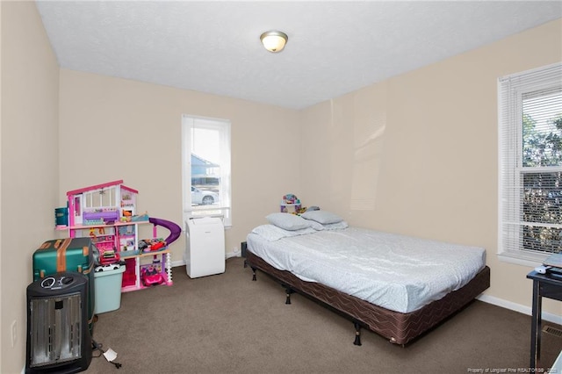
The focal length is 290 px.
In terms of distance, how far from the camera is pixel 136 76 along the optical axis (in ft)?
12.2

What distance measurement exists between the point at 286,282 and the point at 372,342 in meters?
1.05

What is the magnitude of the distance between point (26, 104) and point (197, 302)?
7.40 ft

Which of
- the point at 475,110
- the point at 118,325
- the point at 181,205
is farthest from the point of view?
the point at 181,205

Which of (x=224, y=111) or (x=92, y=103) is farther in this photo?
(x=224, y=111)

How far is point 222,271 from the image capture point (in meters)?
3.91

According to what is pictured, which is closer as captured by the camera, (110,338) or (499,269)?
(110,338)

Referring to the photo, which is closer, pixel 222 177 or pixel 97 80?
pixel 97 80

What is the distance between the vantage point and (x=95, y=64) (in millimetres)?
3311

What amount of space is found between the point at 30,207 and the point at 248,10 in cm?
224

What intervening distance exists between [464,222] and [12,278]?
385cm

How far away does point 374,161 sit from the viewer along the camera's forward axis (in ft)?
13.2

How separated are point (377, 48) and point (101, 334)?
371 cm

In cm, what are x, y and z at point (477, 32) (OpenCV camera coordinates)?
(184, -144, 267)

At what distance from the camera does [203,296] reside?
3.17m

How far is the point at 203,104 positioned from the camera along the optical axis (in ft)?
14.5

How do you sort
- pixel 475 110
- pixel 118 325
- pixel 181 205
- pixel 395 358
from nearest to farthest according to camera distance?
pixel 395 358, pixel 118 325, pixel 475 110, pixel 181 205

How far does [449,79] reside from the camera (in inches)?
126

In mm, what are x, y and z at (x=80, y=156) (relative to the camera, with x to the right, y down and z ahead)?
(-2485, -375, 3535)

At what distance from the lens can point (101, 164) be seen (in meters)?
3.66

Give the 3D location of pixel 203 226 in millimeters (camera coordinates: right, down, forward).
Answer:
(-1032, 530, 3789)

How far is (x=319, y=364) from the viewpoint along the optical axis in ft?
6.48

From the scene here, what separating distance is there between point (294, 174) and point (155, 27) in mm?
3385
